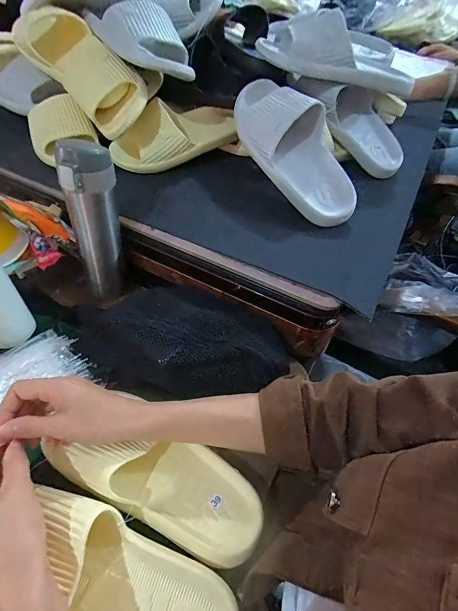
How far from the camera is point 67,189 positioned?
1.270 ft

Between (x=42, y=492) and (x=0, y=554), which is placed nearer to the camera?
(x=0, y=554)

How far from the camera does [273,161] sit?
51.5cm

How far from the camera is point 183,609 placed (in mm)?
264

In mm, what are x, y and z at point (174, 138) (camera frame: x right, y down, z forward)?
(-92, -285, 562)

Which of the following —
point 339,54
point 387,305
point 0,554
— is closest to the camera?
point 0,554

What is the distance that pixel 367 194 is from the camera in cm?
58.5

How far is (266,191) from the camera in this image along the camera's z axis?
531mm

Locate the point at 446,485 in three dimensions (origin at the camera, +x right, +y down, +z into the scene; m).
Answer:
(0.139, 0.116, 0.203)

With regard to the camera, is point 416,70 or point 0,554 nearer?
point 0,554

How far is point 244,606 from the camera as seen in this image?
0.912 feet

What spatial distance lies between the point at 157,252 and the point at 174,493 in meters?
0.326

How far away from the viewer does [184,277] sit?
1.632ft

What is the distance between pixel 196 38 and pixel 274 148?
0.293 metres

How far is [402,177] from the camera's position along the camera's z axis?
2.100 ft

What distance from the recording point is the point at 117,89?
1.735ft

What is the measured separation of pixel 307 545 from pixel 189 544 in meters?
0.110

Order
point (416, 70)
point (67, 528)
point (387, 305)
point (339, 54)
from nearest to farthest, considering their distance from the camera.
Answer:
1. point (67, 528)
2. point (339, 54)
3. point (387, 305)
4. point (416, 70)

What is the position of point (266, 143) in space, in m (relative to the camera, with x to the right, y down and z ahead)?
(0.060, -0.255, 0.517)

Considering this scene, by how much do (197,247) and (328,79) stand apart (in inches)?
14.67

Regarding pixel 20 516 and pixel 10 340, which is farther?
pixel 10 340

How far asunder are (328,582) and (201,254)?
38.2 centimetres

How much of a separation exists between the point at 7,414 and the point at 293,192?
1.511 feet
